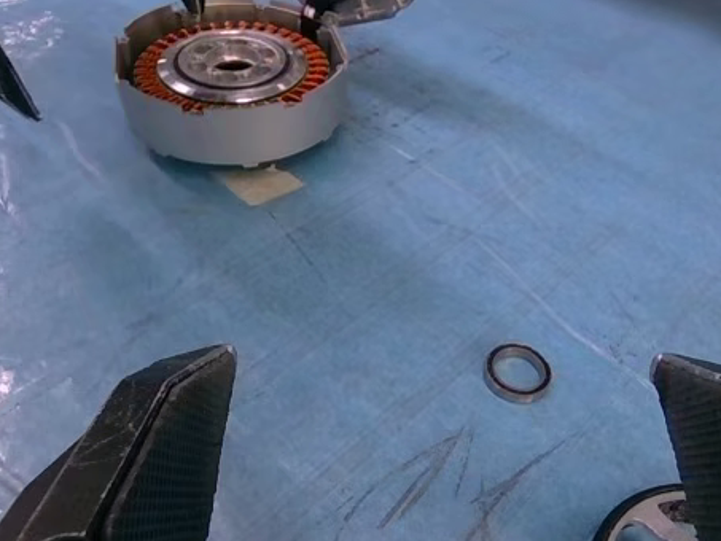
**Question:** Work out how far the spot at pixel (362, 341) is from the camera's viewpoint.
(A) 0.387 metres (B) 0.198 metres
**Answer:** (B) 0.198 metres

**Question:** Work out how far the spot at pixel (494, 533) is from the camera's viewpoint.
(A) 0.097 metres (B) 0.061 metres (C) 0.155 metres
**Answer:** (C) 0.155 metres

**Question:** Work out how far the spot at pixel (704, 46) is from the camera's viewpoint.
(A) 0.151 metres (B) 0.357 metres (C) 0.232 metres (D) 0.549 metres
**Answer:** (B) 0.357 metres

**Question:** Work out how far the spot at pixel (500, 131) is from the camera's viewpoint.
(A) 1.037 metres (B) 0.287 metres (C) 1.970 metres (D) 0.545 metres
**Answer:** (B) 0.287 metres

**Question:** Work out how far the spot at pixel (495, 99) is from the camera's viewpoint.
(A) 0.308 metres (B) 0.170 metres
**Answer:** (A) 0.308 metres

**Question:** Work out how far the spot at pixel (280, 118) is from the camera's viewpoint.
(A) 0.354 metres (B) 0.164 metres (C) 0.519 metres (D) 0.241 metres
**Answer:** (D) 0.241 metres

